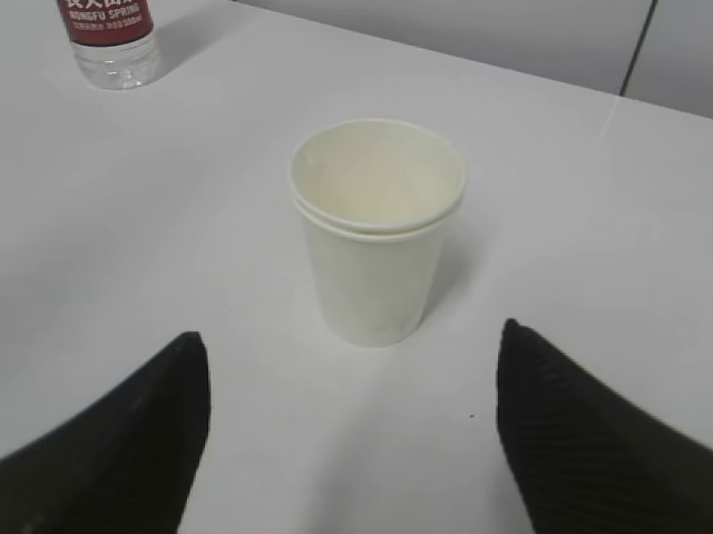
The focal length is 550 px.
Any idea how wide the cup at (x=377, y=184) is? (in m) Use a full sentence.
The width across the cup at (x=377, y=184) works out to 0.064 metres.
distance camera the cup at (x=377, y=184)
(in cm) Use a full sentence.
The cup at (x=377, y=184) sits 26.6 centimetres from the camera.
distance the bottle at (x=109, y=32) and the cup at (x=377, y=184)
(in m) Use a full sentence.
distance from the bottle at (x=109, y=32) to the cup at (x=377, y=184) is roughly 0.281 metres
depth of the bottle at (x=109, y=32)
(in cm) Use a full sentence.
In camera coordinates, the bottle at (x=109, y=32) has a depth of 41.7 centimetres.
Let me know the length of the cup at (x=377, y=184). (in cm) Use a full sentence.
Tip to tip, the cup at (x=377, y=184) measures about 10.4 centimetres.
